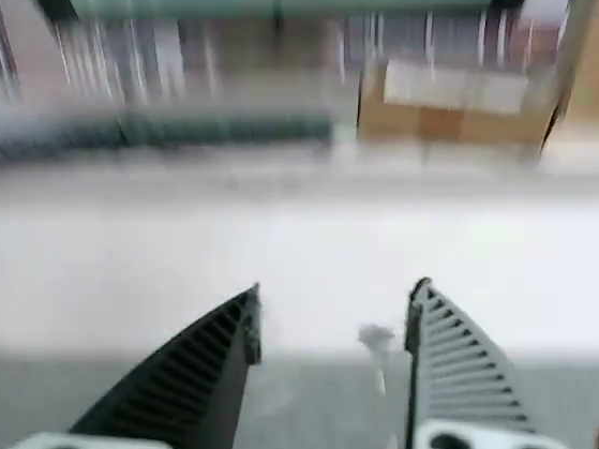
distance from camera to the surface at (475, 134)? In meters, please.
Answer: I'd say 0.499 meters.
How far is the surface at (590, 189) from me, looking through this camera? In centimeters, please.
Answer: Somewhere near 52.9 centimeters.
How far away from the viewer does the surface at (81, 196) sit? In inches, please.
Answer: 22.1 inches or so.
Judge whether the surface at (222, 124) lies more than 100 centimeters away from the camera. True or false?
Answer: false
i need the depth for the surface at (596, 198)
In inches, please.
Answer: Depth: 21.0 inches.
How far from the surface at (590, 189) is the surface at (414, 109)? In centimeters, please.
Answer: Around 21.1 centimeters.
